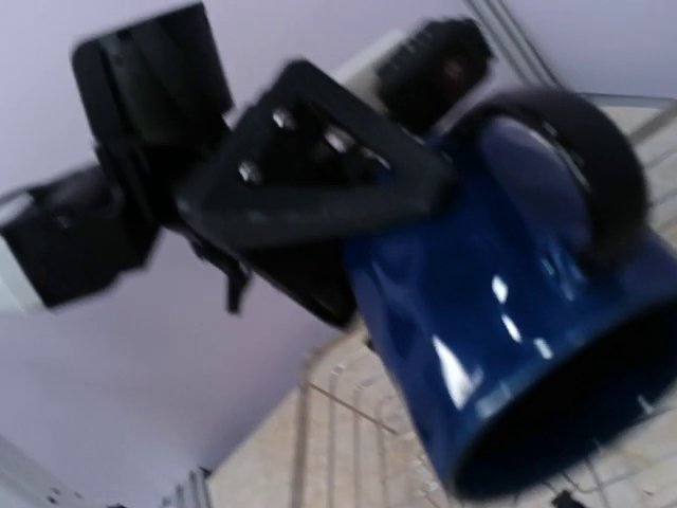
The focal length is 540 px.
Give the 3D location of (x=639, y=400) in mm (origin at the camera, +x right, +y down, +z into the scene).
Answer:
(93, 44, 148)

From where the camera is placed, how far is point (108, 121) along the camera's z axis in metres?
0.245

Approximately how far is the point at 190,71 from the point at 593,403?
210 mm

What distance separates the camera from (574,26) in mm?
594

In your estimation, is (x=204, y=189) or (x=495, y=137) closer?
(x=495, y=137)

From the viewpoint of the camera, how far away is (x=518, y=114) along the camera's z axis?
0.339 ft

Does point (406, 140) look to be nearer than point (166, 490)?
Yes

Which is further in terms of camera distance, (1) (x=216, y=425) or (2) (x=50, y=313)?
(1) (x=216, y=425)

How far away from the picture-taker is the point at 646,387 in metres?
0.146

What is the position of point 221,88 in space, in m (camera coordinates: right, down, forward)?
(-0.055, -0.081, 0.255)

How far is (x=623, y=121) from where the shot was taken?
57.5 cm

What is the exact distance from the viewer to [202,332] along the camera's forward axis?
66.6 cm

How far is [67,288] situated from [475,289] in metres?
0.233

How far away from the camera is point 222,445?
0.716m

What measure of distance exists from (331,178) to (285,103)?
5.2cm

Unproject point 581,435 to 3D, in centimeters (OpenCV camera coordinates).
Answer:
(7.8, 5.7, 15.7)

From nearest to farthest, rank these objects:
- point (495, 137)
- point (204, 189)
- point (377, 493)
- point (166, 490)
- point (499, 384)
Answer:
point (499, 384)
point (495, 137)
point (204, 189)
point (377, 493)
point (166, 490)

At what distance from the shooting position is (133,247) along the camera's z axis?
0.262 meters

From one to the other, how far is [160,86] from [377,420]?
409 mm

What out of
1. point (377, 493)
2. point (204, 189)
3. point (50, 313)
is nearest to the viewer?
point (204, 189)

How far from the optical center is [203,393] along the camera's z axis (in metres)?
0.687

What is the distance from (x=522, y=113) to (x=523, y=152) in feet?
0.119

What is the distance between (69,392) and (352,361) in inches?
14.05
